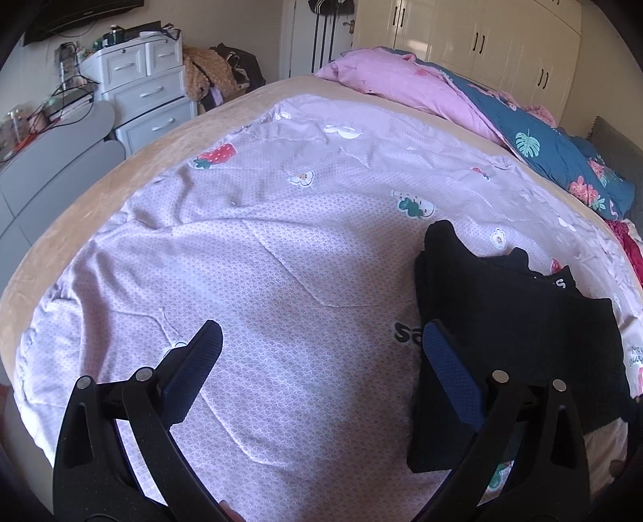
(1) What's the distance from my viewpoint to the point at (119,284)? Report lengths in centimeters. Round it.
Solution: 18 centimeters.
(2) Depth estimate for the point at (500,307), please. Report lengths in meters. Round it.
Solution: 0.20 meters.
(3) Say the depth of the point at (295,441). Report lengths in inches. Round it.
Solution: 5 inches.
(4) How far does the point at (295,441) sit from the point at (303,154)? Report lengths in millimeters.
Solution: 355 millimeters.
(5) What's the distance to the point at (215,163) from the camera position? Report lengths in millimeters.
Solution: 312 millimeters.
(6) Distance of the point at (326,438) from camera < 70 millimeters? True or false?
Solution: False.
